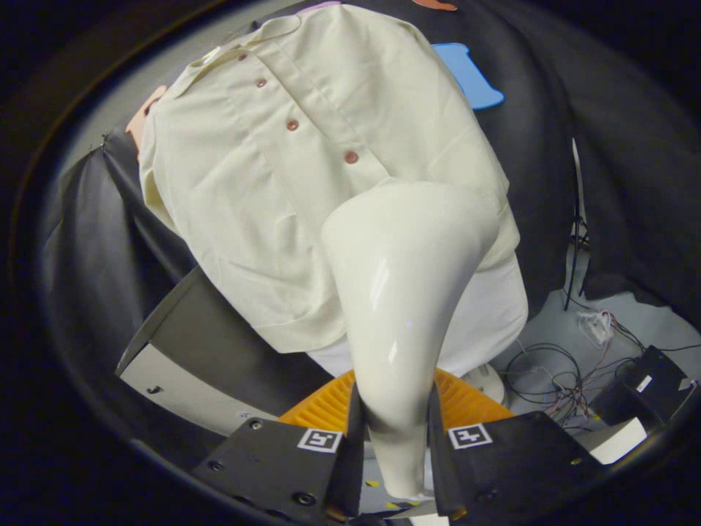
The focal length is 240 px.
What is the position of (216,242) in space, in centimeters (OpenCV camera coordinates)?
(-15.8, -2.8, 24.7)

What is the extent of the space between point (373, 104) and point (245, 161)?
141 mm

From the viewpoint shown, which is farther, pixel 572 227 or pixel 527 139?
pixel 572 227

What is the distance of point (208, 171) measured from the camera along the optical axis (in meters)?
0.21

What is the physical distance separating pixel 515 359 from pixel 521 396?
0.664 feet

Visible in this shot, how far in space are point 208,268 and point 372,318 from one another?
0.25 m

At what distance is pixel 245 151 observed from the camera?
0.21 metres

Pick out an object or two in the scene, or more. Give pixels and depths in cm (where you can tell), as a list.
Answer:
- cream button-up shirt [290,198]: 22.7 cm
- glossy white garment steamer [402,293]: 9.7 cm
- grey-and-white box [196,351]
- orange ribbed basket [461,402]: 8.3 cm

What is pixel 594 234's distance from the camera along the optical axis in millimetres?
558

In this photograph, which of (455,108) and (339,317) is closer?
(455,108)

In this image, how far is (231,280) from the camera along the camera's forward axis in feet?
0.89

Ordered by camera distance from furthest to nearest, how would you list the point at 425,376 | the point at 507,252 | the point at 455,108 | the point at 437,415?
the point at 507,252
the point at 455,108
the point at 425,376
the point at 437,415

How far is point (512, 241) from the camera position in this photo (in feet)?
0.73

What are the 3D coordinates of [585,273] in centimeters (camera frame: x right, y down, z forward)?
(106.3, 4.2, 69.8)

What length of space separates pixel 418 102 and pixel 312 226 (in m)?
0.18

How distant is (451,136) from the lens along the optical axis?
0.19 metres

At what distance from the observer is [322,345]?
11.82 inches

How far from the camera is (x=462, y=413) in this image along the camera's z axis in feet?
0.24
